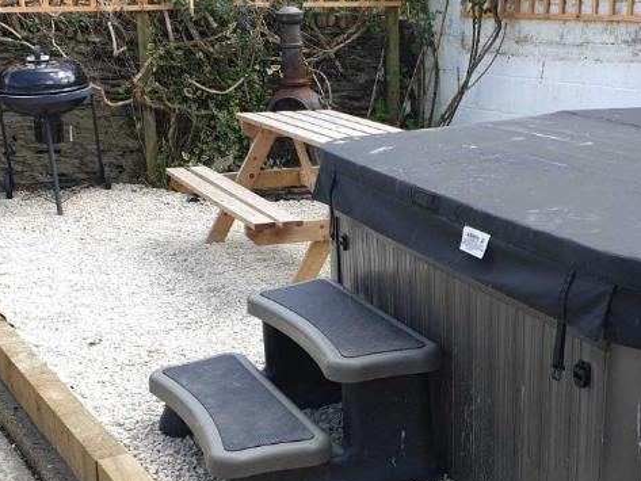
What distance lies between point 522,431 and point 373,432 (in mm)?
500

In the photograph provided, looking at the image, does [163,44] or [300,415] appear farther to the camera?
[163,44]

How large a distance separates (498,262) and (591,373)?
392 mm

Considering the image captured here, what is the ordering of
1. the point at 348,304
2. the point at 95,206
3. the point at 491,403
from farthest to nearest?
1. the point at 95,206
2. the point at 348,304
3. the point at 491,403

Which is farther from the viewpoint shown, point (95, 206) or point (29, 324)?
point (95, 206)

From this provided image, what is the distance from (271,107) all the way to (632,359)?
5.61 meters

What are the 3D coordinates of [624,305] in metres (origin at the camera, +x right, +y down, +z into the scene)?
(0.60, 0.13, 2.15)

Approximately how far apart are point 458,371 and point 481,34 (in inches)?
193

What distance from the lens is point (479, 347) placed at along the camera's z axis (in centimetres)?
289

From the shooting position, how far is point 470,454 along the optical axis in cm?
302

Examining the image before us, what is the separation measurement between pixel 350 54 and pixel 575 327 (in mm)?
6025

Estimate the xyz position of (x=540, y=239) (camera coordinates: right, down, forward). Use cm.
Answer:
(48, 0, 241)

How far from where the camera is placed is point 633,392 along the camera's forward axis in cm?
221

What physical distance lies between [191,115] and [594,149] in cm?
446

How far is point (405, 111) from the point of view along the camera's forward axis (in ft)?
27.3

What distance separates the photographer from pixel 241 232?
22.3ft

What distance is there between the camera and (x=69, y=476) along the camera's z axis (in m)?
3.69

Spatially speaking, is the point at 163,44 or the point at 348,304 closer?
the point at 348,304

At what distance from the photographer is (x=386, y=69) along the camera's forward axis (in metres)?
8.19

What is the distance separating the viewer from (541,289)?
242 cm

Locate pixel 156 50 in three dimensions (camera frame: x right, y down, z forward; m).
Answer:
(-1.06, -1.23, 7.50)

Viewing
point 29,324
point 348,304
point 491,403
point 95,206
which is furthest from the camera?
point 95,206

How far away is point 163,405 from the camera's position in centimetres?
388
